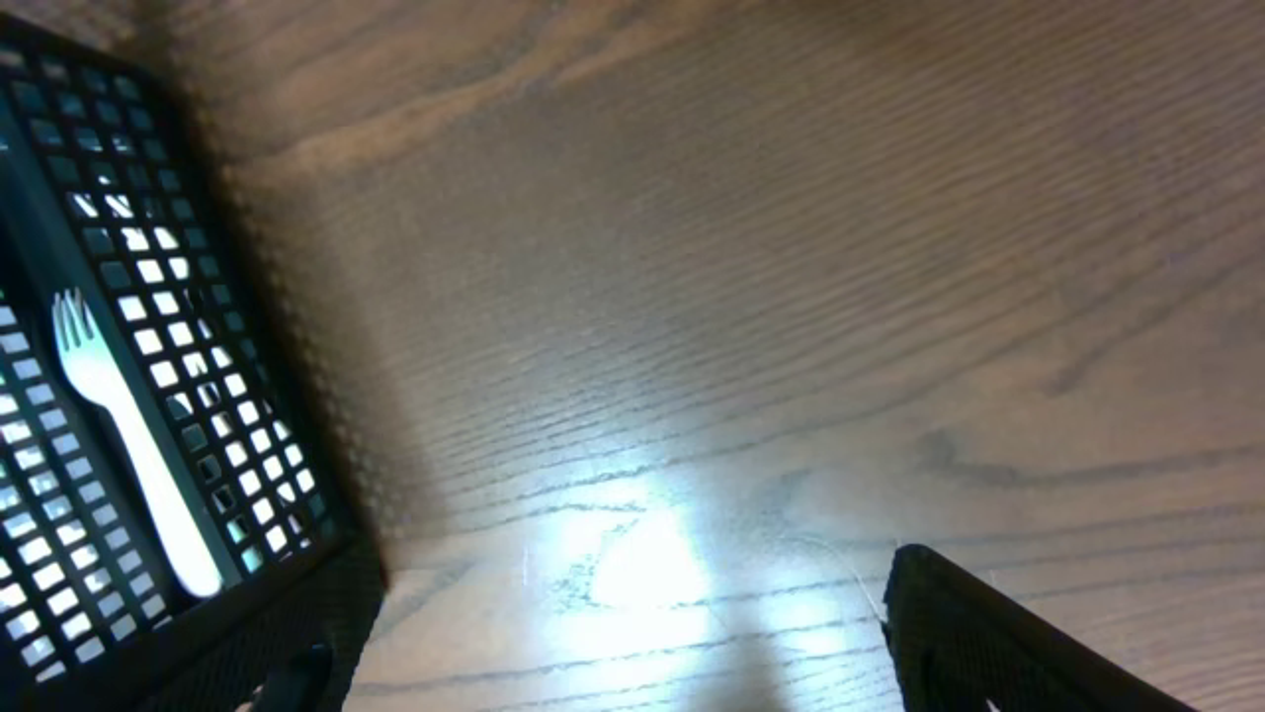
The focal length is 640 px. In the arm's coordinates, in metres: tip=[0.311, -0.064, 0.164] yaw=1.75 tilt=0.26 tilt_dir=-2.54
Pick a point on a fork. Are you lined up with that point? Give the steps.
Fork: pixel (89, 364)
Going straight down, the gripper lands at: (674, 355)
Gap right in the image ≈ -0.262 m
Gap up in the image ≈ -0.008 m
Image right, in the arm's axes = (cos(yaw), sin(yaw)) = (cos(1.75), sin(1.75)) = (-0.178, 0.984)
Image up, in the arm's axes = (-sin(yaw), cos(yaw)) = (-0.984, -0.178)
Move = gap right × image right + gap up × image up = -0.262 × (-0.178, 0.984) + (-0.008) × (-0.984, -0.178) = (0.055, -0.256) m
Target = tip + move = (0.311, -0.064) + (0.055, -0.256) = (0.366, -0.320) m
Length of the move = √(0.055² + (-0.256)²) = 0.262 m
Lined up (within 0.02 m)? 0.262 ≥ 0.02, so no
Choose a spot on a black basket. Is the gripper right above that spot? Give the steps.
Black basket: pixel (111, 228)
Going straight down, the gripper lands at: (674, 355)
Gap right in the image ≈ -0.191 m
Gap up in the image ≈ 0.053 m
Image right, in the arm's axes = (cos(yaw), sin(yaw)) = (cos(1.75), sin(1.75)) = (-0.178, 0.984)
Image up, in the arm's axes = (-sin(yaw), cos(yaw)) = (-0.984, -0.178)
Move = gap right × image right + gap up × image up = -0.191 × (-0.178, 0.984) + 0.053 × (-0.984, -0.178) = (-0.018, -0.197) m
Target = tip + move = (0.311, -0.064) + (-0.018, -0.197) = (0.293, -0.261) m
Length of the move = √((-0.018)² + (-0.197)²) = 0.198 m
Lined up (within 0.02 m)? 0.198 ≥ 0.02, so no
